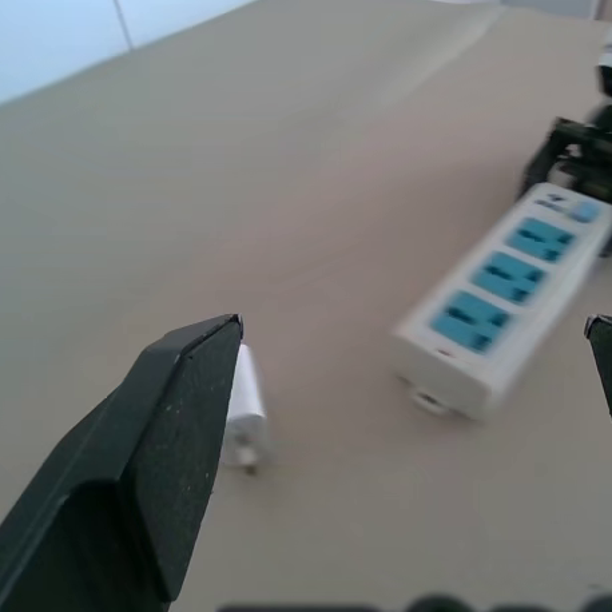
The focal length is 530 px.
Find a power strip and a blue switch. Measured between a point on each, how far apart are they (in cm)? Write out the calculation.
Power strip: at (472, 334), depth ≈ 27.0 cm
Blue switch: at (584, 211), depth ≈ 33.8 cm
Offset in the image plane ≈ 11.3 cm
Depth offset = 33.8 − 27.0 = 6.8 cm
Distance = √(offset in the image plane² + depth offset²) = √(11.3² + 6.8²) = 13.2 cm
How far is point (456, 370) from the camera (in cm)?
25.9
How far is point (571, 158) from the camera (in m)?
0.378
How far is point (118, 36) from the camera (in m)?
0.674
